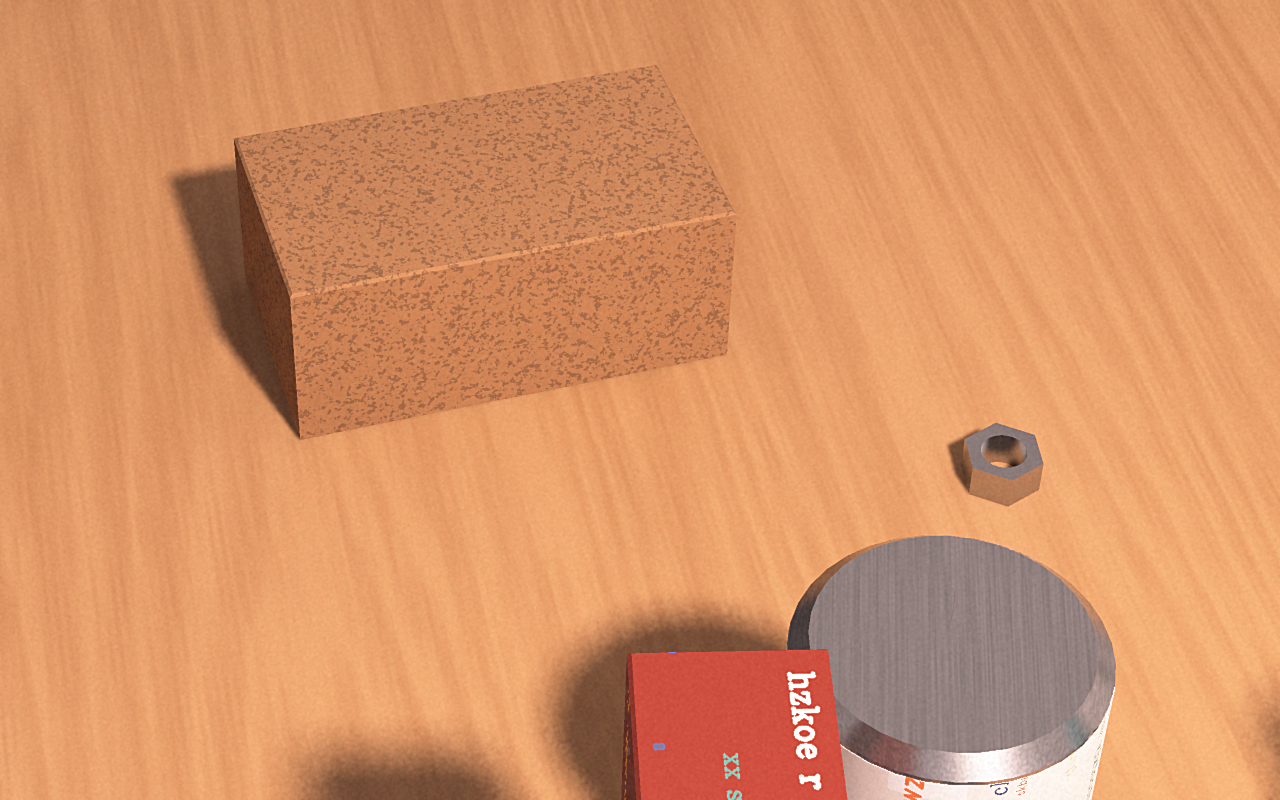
(1) Measure how far the box at pixel (483, 248) and the spot at pixel (963, 733) are from each other.
Solution: Straight line: 25.3 cm.
(2) I'd like the distance from the camera to the box at pixel (483, 248).
Solution: I'd say 77.6 cm.
(3) how far apart the spot at pixel (43, 489) and the spot at pixel (20, 471)
Solution: 1.0 cm or so.
(4) depth of the nut at pixel (1003, 451)
Solution: The depth is 79.6 cm.
(5) Depth of the spot at pixel (910, 703) from the viewer?
Solution: The depth is 57.5 cm.
(6) Estimate the camera's range to the spot at pixel (963, 733).
Solution: That's 57.0 cm.
